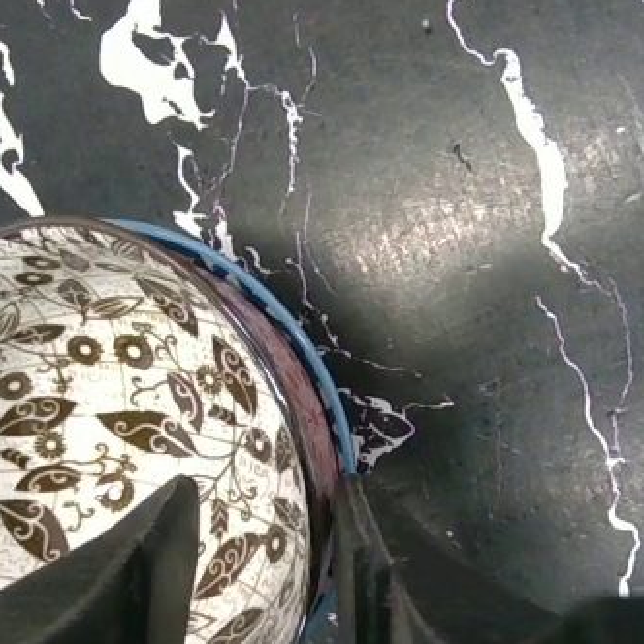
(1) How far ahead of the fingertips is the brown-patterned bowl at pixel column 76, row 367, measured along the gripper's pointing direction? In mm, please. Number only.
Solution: 52
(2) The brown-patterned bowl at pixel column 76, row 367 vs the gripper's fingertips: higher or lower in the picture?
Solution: higher
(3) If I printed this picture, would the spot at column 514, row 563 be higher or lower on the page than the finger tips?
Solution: lower
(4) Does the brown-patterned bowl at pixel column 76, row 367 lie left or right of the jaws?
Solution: left
